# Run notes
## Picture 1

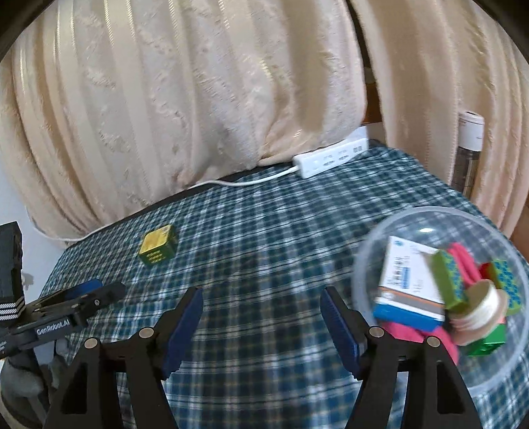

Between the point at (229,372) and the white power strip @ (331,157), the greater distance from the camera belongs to the white power strip @ (331,157).
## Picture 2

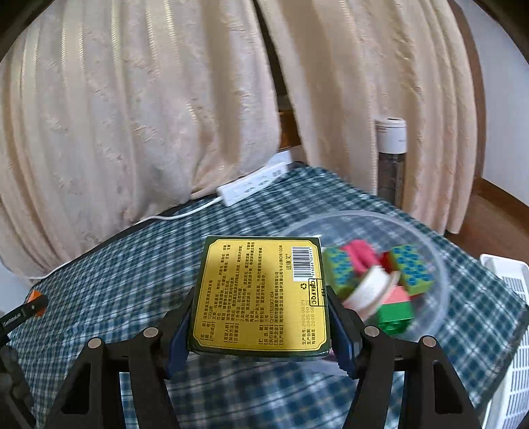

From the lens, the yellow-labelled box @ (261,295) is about 9.2 cm away.
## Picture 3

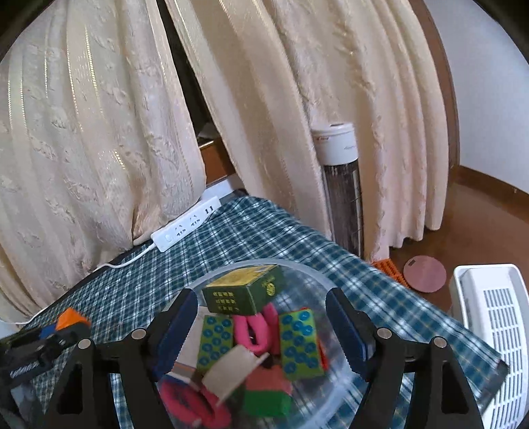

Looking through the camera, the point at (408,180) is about 88.8 cm away.
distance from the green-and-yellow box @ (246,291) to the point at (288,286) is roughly 8.7 cm
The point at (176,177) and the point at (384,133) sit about 67.0 cm from each other.
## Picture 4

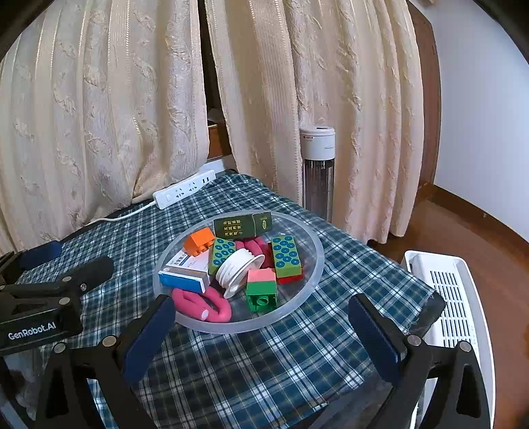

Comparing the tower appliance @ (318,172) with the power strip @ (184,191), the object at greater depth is the tower appliance.
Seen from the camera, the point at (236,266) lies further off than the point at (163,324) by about 12.8 cm.
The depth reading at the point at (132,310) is 23.3 cm.
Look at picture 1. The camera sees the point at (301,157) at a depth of 40.7 cm.
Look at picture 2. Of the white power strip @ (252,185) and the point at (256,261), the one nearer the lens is the point at (256,261).
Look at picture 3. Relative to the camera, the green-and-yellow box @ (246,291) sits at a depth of 17.8 cm.
